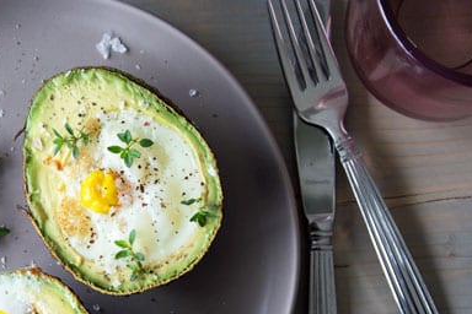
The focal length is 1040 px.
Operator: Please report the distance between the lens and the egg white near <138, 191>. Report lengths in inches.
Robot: 17.9 in.
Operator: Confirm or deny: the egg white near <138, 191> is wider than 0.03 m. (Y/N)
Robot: Y.
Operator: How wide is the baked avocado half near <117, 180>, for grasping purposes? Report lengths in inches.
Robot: 3.2 in.
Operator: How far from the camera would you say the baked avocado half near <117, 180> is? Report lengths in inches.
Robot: 17.8 in.
